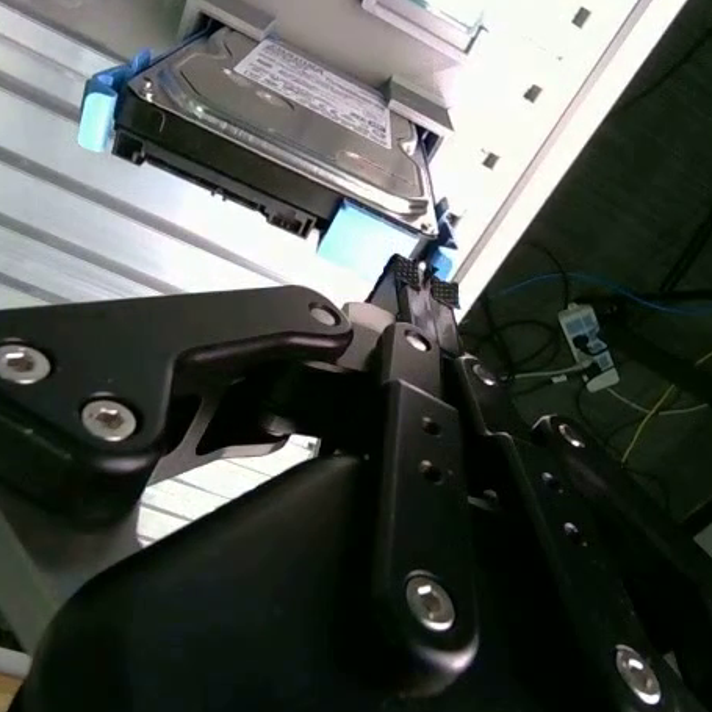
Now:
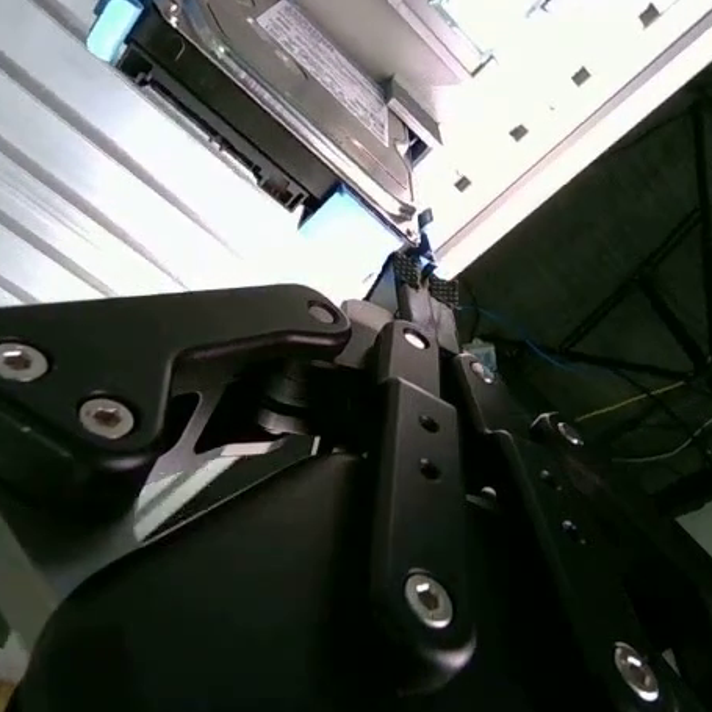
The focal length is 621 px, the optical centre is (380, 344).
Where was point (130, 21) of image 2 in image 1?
[110, 110]
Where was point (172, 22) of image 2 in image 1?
[149, 98]
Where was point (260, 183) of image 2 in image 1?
[269, 220]
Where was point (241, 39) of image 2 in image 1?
[219, 93]
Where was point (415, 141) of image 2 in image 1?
[426, 134]
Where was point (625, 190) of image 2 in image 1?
[689, 110]
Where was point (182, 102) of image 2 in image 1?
[178, 167]
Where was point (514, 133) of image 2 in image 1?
[528, 95]
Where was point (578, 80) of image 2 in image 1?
[579, 22]
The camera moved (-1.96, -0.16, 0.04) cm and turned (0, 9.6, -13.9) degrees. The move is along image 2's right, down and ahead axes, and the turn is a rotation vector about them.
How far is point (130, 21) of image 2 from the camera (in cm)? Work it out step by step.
Same point in image 1: (110, 110)
Lens distortion: small
With the camera's turn undone = (110, 110) rotated by (0, -9.6, 13.9) degrees = (49, 14)
Disparity in x = 49 - 130 = -81 px
Pixels from centre = 49 - 380 = -331 px
Depth = (focal length * move right - pixels from centre * move ahead) / disparity = (621 * (-1.96) - (-331) * 0.04) / (-81) = (-1217.16 - (-13.24)) / (-81) = -1203.92 / (-81) = 14.9 cm
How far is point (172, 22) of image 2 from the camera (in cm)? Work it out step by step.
Same point in image 1: (149, 98)
Lens distortion: small
With the camera's turn undone = (149, 98) rotated by (0, -9.6, 13.9) degrees = (96, 15)
Disparity in x = 96 - 172 = -76 px
Pixels from centre = 96 - 380 = -284 px
Depth = (focal length * move right - pixels from centre * move ahead) / disparity = (621 * (-1.96) - (-284) * 0.04) / (-76) = (-1217.16 - (-11.36)) / (-76) = -1205.8 / (-76) = 15.9 cm
